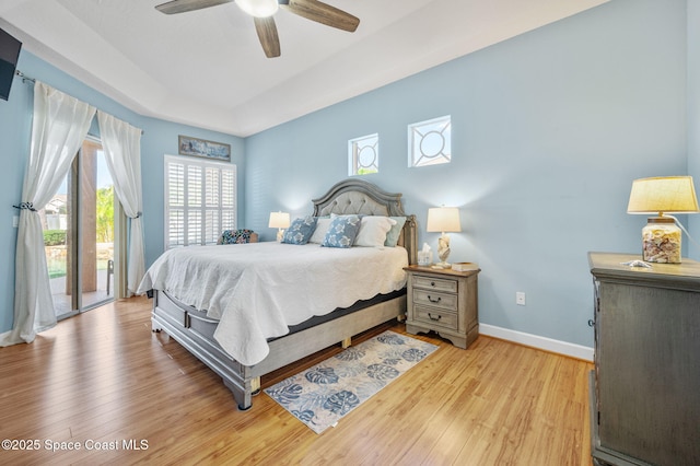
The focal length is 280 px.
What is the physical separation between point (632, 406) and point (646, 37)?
8.45 ft

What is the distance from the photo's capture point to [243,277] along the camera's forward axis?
1.83 meters

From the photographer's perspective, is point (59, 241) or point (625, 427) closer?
point (625, 427)

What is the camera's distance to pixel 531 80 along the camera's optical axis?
259 centimetres

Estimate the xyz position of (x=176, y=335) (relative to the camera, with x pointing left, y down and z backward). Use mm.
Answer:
(1535, 906, -2502)

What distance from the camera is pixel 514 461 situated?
136 centimetres

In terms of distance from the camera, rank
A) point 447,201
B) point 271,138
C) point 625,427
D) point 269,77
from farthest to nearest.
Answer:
1. point 271,138
2. point 269,77
3. point 447,201
4. point 625,427

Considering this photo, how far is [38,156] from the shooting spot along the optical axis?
9.47 feet

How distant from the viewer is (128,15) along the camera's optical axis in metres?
2.78

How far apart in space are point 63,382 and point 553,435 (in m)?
3.16

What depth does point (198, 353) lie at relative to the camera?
216cm

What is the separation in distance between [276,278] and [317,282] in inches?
15.0

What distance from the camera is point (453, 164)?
3.08m

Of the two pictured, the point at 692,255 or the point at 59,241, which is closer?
the point at 692,255

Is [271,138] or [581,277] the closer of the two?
[581,277]

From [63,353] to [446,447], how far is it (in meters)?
3.13

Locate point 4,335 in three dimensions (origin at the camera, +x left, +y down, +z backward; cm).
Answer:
(321, 95, -263)

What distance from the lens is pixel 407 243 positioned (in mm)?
3396

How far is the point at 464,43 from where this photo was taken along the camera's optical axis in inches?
109

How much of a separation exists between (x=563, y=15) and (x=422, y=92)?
134cm

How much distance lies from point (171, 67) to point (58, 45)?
1.11m

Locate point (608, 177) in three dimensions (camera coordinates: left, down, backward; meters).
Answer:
(-2.07, -0.44, -2.26)

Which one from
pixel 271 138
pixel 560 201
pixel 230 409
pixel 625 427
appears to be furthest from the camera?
pixel 271 138
